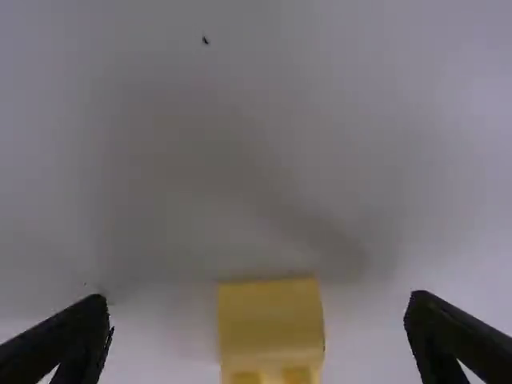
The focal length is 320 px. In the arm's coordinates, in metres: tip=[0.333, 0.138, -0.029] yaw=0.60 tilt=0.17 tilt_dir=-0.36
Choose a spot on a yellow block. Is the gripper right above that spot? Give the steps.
Yellow block: pixel (270, 320)
Spot straight below the gripper: (259, 310)
Gap right in the image ≈ 0.004 m
Gap up in the image ≈ -0.003 m
Image right, in the arm's axes = (cos(yaw), sin(yaw)) = (cos(0.60), sin(0.60)) = (0.825, 0.565)
Image up, in the arm's axes = (-sin(yaw), cos(yaw)) = (-0.565, 0.825)
Move = gap right * image right + gap up * image up = 0.004 * (0.825, 0.565) + (-0.003) * (-0.565, 0.825) = (0.005, 0.000) m
Target = tip + move = (0.333, 0.138) + (0.005, 0.000) = (0.338, 0.138) m
Distance to move = sqrt(0.005^2 + 0.000^2) = 0.005 m
Lined up (within 0.02 m)? 0.005 < 0.02, so yes
